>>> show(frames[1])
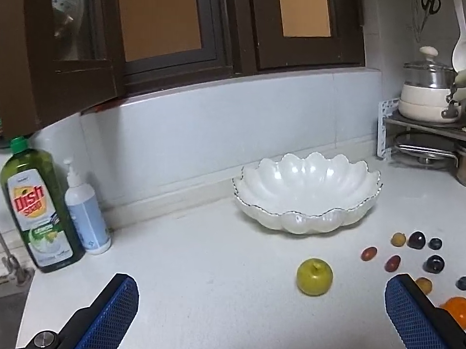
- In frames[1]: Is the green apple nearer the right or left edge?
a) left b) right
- b
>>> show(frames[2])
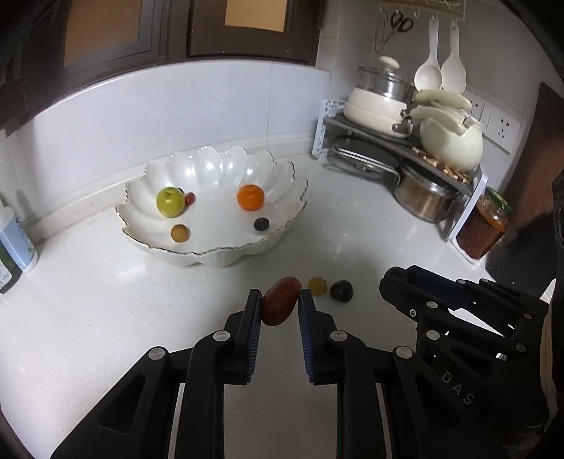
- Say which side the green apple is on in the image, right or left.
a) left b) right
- a
